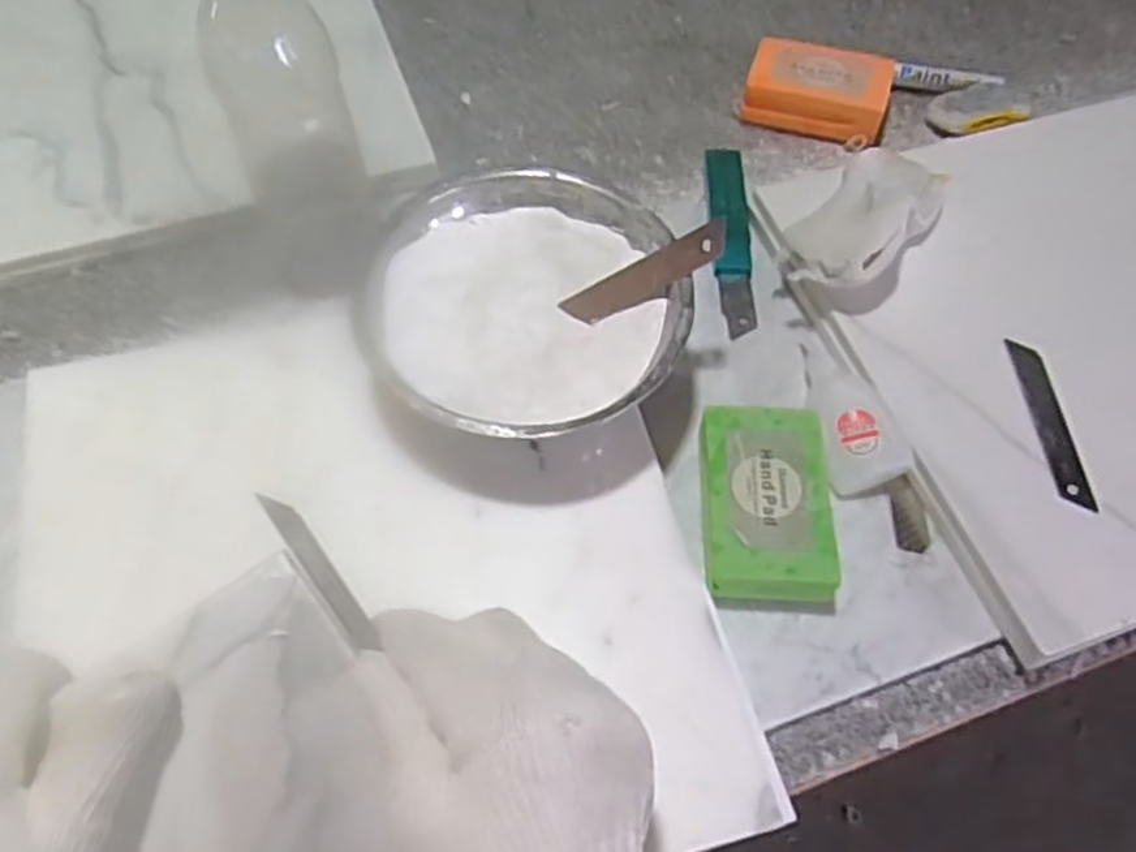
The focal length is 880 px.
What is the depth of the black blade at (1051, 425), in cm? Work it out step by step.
Endpoints: (1020, 343), (1081, 508)
Physical span ≈ 9.1 cm
Span in the image = √((1081 − 1020)² + (508 − 343)²) = 176 px
Distance = focal length × physical span / span in the image = 880 × 9.1 / 176 = 45.5 cm
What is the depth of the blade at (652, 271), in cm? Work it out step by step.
Endpoints: (568, 315), (724, 229)
Physical span ≈ 9.0 cm
Span in the image = √((724 − 568)² + (315 − 229)²) = 178 px
Distance = focal length × physical span / span in the image = 880 × 9.0 / 178 = 44.5 cm
